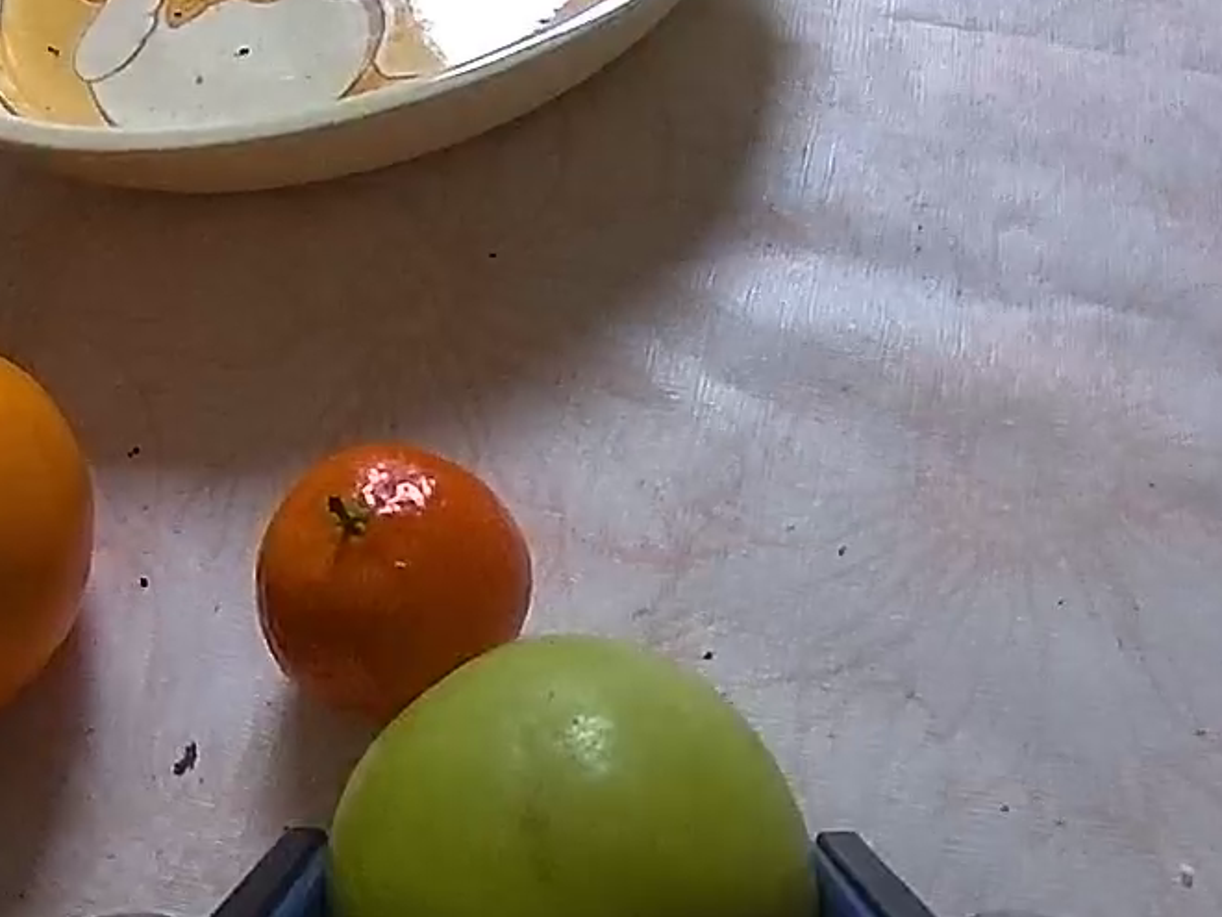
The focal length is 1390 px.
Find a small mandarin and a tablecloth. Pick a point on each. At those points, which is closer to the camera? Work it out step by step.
Small mandarin: at (395, 582), depth ~ 17.5 cm
Tablecloth: at (1098, 434), depth ~ 20.9 cm
Compare the depths: 17.5 < 20.9
Answer: small mandarin
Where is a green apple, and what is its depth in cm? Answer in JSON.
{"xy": [571, 879], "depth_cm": 11.4}
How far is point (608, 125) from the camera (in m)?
0.249
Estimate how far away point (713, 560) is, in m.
0.205
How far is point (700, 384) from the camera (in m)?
0.220
